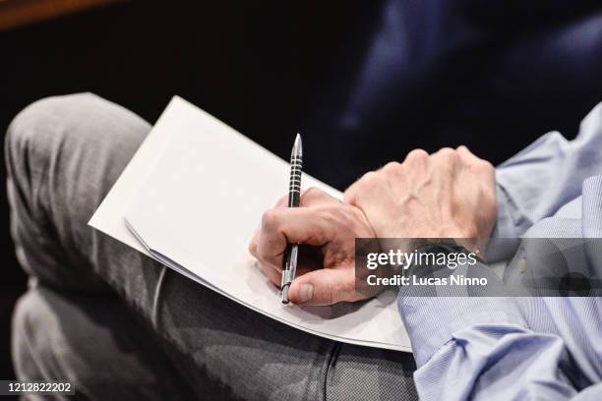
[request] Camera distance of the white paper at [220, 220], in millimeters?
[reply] 662 mm
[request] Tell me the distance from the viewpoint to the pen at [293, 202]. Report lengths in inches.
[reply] 25.1 in
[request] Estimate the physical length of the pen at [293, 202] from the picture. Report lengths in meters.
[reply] 0.128 m
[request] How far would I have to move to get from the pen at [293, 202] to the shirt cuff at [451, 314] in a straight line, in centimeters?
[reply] 14.2 cm
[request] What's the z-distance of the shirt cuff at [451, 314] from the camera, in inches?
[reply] 24.0 in
